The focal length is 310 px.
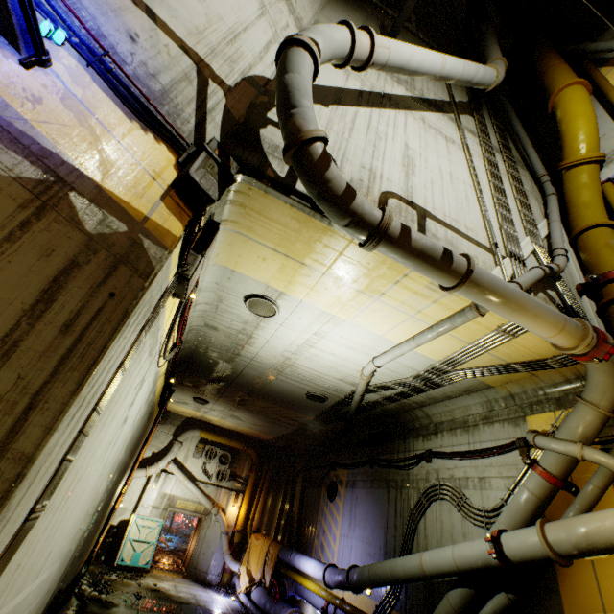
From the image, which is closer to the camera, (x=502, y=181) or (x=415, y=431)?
(x=502, y=181)

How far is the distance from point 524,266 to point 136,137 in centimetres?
698

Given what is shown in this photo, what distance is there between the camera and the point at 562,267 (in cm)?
643

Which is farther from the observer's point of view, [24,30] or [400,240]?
[400,240]

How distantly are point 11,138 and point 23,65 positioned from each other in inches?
25.4

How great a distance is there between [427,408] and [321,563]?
6.36 metres

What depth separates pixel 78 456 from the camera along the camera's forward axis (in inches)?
127

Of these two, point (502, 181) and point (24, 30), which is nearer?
point (24, 30)

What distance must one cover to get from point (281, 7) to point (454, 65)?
408cm

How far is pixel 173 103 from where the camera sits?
3672 millimetres

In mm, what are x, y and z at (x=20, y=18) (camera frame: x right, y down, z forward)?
(-2128, -2142, 2281)

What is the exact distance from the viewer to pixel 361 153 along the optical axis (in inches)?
231

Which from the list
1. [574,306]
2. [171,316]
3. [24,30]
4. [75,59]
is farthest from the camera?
[574,306]

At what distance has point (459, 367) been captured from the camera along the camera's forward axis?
7543 millimetres

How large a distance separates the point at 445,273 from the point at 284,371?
6730mm

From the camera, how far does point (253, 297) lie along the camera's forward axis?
679 cm

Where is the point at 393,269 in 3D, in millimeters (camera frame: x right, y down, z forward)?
(1508, -658, 5332)

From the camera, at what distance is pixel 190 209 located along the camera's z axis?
12.0ft

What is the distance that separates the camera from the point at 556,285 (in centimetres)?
654

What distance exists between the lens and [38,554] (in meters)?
3.40

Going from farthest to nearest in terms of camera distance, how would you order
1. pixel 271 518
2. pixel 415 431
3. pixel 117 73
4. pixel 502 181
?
pixel 271 518, pixel 415 431, pixel 502 181, pixel 117 73

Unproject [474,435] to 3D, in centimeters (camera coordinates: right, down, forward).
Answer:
(456, 349, 836)

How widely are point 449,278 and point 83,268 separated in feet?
14.4
